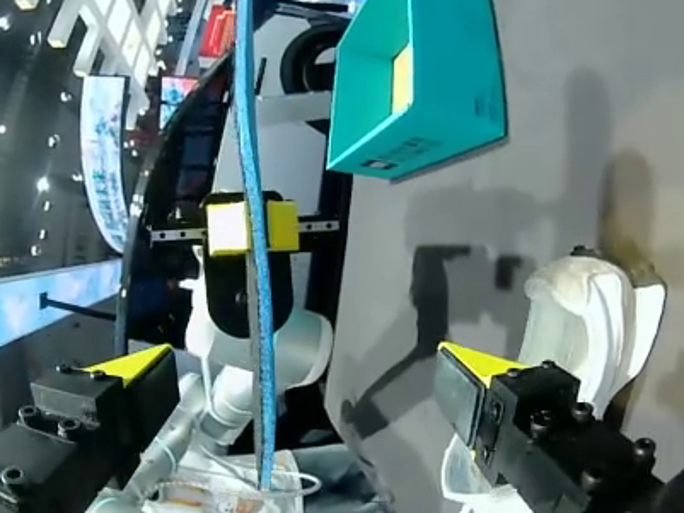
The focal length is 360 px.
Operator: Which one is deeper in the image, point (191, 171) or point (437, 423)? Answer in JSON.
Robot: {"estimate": "point (191, 171)"}
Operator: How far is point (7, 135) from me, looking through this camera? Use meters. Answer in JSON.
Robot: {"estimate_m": 3.8}
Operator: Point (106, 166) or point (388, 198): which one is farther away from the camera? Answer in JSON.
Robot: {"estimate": "point (106, 166)"}
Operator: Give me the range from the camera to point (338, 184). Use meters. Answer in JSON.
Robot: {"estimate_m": 2.8}
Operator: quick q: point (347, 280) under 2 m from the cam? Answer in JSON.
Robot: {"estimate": true}
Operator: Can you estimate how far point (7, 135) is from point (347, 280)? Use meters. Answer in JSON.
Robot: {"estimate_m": 6.4}
